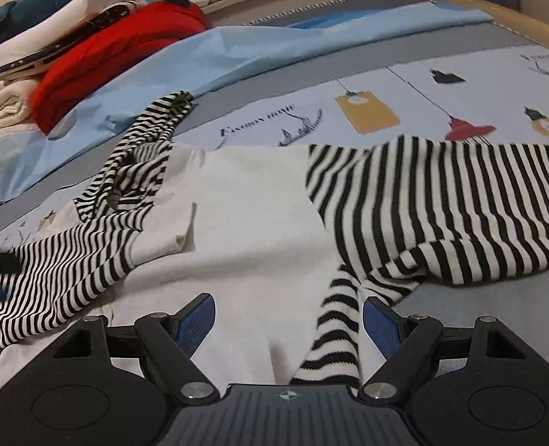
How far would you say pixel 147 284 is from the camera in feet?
0.95

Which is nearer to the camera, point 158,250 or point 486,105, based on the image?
point 158,250

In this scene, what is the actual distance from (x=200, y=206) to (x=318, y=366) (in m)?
0.23

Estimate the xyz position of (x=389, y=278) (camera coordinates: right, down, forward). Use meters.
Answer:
(0.088, 0.042, 0.224)

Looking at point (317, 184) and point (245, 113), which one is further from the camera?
point (245, 113)

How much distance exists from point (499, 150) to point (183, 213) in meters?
0.37

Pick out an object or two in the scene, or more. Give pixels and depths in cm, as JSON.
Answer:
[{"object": "bed", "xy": [548, 319], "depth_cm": 15.9}]

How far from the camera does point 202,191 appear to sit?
36.7cm

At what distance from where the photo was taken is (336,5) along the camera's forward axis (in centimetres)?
96.1

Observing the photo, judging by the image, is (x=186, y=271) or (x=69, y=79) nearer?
(x=186, y=271)

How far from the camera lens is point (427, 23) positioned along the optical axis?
1.967ft

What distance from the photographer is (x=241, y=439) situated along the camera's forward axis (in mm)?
44

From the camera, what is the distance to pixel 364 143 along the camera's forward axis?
35.9 cm

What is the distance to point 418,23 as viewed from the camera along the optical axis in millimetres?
604

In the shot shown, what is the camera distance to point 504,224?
0.21m

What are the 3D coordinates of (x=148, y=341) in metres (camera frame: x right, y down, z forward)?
(-0.035, 0.033, 0.077)

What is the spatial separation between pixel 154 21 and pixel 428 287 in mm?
852

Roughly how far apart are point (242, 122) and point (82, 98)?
566 mm
